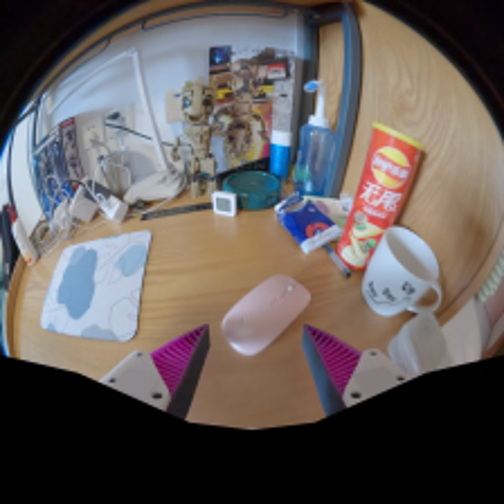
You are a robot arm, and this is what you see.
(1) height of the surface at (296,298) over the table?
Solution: Its height is 1.9 cm.
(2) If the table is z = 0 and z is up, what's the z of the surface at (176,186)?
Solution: Its height is 2.4 cm.
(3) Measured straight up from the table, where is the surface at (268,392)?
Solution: It's 0.0 cm up.
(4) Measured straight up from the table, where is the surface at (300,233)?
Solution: Its height is 1.7 cm.
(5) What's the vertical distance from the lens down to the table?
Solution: The camera is at 21.5 cm.
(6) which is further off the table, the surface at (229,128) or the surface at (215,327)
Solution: It's the surface at (229,128).
